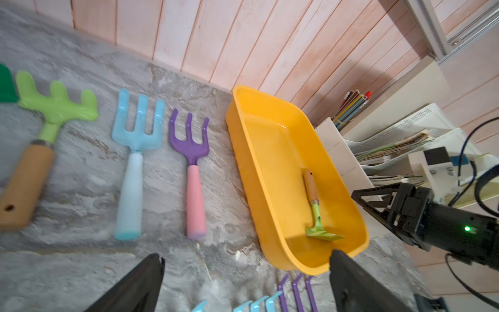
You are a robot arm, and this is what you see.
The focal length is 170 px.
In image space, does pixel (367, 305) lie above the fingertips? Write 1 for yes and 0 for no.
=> 0
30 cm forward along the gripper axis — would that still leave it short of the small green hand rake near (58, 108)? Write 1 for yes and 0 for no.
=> 0
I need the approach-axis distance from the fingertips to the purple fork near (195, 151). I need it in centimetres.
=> 21.7 cm
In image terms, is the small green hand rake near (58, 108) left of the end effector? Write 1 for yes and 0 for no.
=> 1
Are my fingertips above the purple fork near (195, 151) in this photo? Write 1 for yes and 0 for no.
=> 0
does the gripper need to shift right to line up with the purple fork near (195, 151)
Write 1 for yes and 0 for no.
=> 0
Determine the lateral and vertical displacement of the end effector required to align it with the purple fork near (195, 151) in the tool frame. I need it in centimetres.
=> left by 8.8 cm, down by 3.8 cm
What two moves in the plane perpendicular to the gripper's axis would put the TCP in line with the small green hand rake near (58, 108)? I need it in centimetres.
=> left by 23.8 cm, up by 4.2 cm
